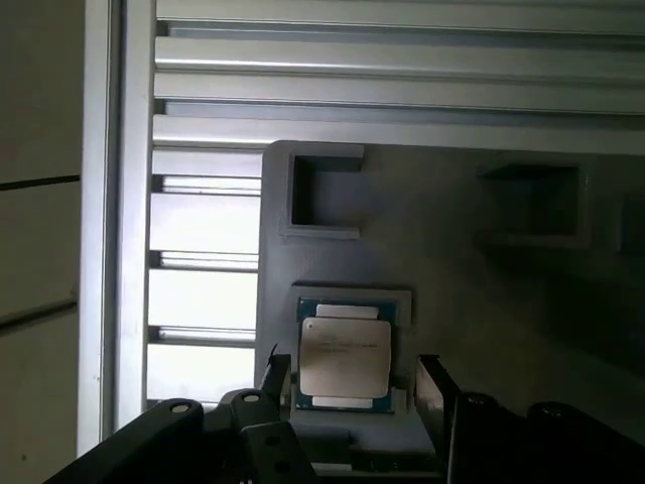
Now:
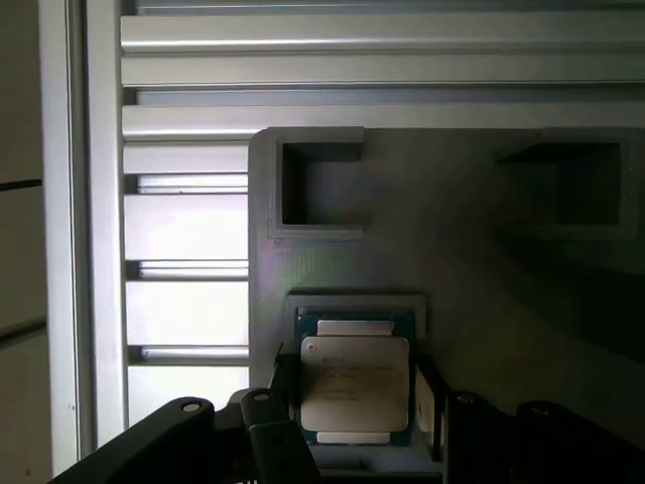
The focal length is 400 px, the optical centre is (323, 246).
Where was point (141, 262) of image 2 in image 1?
[163, 252]
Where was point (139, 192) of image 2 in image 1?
[164, 190]
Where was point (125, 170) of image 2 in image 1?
[153, 172]
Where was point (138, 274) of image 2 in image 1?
[160, 263]
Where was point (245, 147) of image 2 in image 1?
[260, 155]
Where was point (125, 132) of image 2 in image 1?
[154, 138]
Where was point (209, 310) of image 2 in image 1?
[221, 297]
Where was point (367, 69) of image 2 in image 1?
[369, 91]
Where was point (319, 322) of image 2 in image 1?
[318, 306]
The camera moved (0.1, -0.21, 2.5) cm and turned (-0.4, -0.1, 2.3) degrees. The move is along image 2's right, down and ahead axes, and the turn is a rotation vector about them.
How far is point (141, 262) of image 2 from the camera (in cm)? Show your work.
In image 1: (163, 252)
Lens distortion: small
Without the rotation = (163, 252) rotated by (0.4, 0.1, -2.3) degrees = (164, 256)
Parallax in x = 164 - 141 = 23 px
Pixels from centre = 164 - 323 = -159 px
Depth = (focal length * move right - pixels from centre * move ahead) / parallax = (400 * 0.1 - (-159) * 2.5) / 23 = (40 - (-397.5)) / 23 = 437.5 / 23 = 19.0 cm
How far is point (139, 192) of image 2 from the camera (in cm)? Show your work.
In image 1: (164, 190)
Lens distortion: small
Without the rotation = (164, 190) rotated by (0.4, 0.1, -2.3) degrees = (162, 194)
Parallax in x = 162 - 139 = 23 px
Pixels from centre = 162 - 323 = -161 px
Depth = (focal length * move right - pixels from centre * move ahead) / parallax = (400 * 0.1 - (-161) * 2.5) / 23 = (40 - (-402.5)) / 23 = 442.5 / 23 = 19.2 cm
